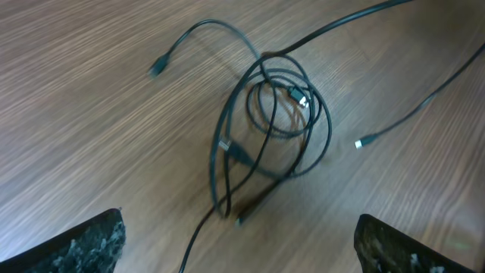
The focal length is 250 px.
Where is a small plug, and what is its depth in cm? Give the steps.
Location: (161, 64)
Endpoints: (150, 74), (169, 55)
Size in the image = √((169 − 150)² + (74 − 55)²) = 27 px
Physical size ≈ 3.0 cm
Distance from the camera = focal length × physical size ÷ size in the image = 250 × 3.0 ÷ 27 = 27.8 cm
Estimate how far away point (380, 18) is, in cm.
42.5
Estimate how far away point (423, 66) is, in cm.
44.0
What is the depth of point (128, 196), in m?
0.23
